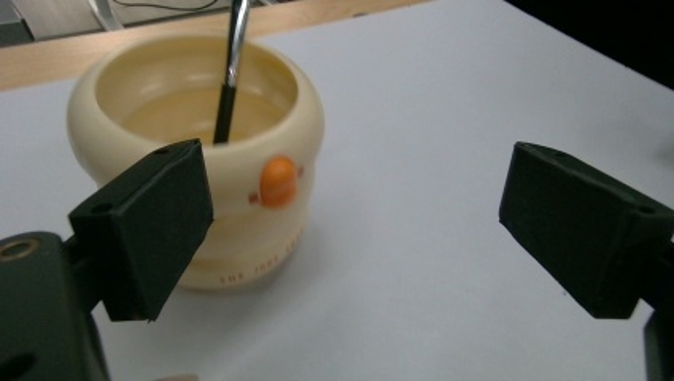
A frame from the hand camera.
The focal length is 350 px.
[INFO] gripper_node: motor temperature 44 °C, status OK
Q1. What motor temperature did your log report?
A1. 44 °C

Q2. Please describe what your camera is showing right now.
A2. A cream-coloured cup with an orange bump on its side stands on a white surface, with a thin dark and silver tool leaning inside it. The black jaws of the gripper are open at the left and right, and a strip of light wood runs behind the white surface.

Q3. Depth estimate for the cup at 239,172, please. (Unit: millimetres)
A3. 121

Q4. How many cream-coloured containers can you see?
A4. There is one cream-coloured container.

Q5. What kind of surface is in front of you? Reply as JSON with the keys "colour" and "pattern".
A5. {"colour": "white", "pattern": "plain"}

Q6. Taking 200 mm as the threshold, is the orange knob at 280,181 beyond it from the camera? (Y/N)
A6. N

